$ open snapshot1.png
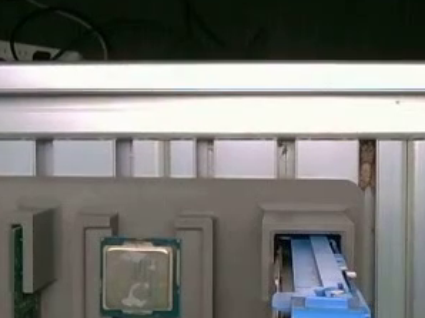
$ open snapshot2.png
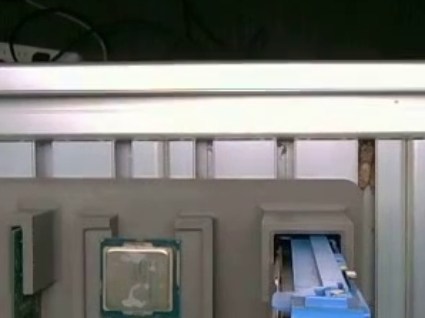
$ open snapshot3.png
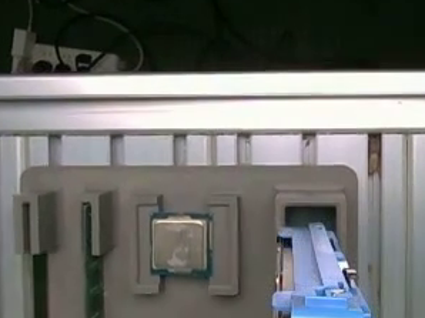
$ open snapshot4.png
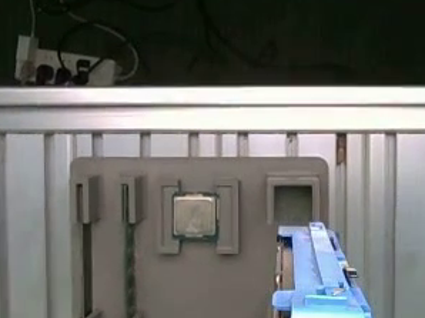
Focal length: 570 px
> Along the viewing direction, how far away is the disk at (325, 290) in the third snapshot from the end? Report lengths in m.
approx. 0.165 m
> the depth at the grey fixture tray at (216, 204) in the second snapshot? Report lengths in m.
approx. 0.274 m
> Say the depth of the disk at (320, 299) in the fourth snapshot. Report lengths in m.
approx. 0.135 m
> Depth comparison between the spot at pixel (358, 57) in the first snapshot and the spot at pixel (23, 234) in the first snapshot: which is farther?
the spot at pixel (358, 57) in the first snapshot
